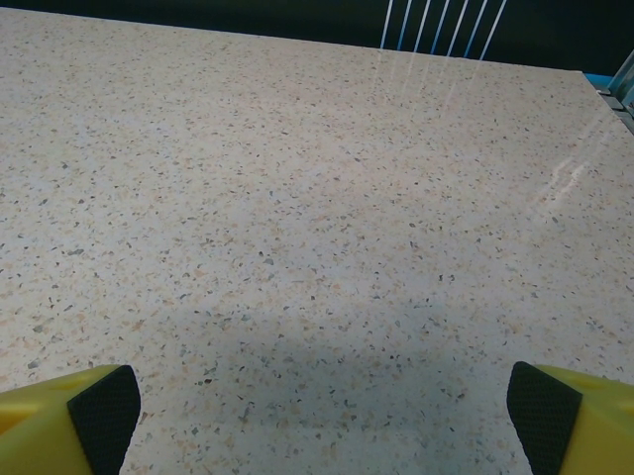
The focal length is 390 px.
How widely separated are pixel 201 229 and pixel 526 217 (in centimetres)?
20.6

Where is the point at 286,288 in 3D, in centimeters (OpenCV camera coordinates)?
(-1.6, 2.4, 20.1)

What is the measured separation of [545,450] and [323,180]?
0.201 m

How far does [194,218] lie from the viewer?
0.739 feet

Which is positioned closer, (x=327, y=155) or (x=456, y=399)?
(x=456, y=399)

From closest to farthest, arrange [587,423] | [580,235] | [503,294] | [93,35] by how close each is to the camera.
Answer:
[587,423], [503,294], [580,235], [93,35]

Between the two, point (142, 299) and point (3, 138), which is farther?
point (3, 138)

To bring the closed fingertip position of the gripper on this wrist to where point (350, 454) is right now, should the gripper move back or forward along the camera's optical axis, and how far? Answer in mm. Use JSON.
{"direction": "forward", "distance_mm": 61}

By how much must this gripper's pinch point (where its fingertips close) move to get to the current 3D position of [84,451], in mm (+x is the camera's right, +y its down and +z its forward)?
(-46, 6, -19)

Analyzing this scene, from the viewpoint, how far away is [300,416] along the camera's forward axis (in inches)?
6.36

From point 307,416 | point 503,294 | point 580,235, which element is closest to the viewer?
point 307,416

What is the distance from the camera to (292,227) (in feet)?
0.749

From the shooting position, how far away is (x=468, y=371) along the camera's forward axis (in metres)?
0.181

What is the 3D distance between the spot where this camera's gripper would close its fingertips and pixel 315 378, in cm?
8.4

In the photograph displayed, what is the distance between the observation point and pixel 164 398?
16.1 cm

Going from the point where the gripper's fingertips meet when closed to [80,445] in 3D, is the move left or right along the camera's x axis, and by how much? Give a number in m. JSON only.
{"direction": "left", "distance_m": 0.046}

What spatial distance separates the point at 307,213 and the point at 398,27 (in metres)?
0.277

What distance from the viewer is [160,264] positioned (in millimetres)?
202

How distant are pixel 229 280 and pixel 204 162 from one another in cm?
9.7

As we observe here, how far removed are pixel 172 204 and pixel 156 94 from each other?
127 millimetres

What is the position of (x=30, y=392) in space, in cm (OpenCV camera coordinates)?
(-5.6, 2.9, 7.4)

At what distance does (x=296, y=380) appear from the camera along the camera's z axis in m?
0.171

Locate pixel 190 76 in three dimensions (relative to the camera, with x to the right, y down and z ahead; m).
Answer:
(-0.108, -0.140, 0.326)

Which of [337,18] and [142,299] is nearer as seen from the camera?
[142,299]

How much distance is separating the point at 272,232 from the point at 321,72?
7.78 inches

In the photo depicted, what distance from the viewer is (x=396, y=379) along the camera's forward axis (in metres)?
0.176

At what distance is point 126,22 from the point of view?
38.2 centimetres
